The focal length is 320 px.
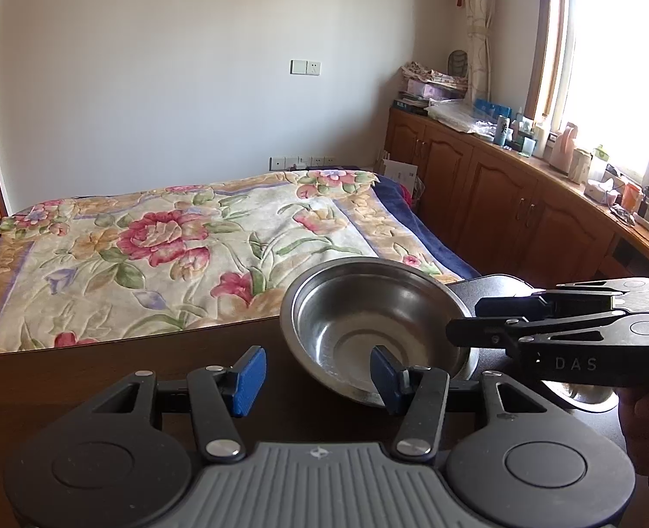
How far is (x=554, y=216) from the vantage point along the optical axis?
0.966 meters

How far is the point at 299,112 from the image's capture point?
5.576ft

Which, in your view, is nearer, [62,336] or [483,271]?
[62,336]

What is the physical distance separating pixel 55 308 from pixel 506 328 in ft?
2.500

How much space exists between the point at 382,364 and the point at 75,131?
192.3 cm

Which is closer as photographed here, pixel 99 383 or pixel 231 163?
pixel 99 383

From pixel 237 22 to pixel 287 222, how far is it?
4.068ft

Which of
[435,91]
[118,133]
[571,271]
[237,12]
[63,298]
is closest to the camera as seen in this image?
[63,298]

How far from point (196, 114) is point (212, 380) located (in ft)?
5.794

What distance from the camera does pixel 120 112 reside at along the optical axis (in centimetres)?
131.2

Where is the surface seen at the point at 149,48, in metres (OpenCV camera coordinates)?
(-0.872, -1.104, 1.183)

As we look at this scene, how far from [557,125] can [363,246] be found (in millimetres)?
1377

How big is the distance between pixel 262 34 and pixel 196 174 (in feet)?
2.874

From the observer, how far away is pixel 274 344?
0.725 ft

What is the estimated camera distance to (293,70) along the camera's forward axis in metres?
1.539

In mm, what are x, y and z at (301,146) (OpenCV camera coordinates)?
(-133, -696, 1826)

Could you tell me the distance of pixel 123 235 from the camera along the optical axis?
2.499 feet

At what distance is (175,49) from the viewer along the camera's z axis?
124.7 centimetres

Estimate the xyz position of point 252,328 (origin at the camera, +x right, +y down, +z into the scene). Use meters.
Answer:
(-0.053, 0.047, 0.231)

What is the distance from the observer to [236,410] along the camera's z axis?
9.2 cm

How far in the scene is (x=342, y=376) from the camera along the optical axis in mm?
185

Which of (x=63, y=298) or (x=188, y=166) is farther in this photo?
(x=188, y=166)

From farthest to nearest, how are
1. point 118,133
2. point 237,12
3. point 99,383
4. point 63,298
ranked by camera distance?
point 118,133
point 237,12
point 63,298
point 99,383
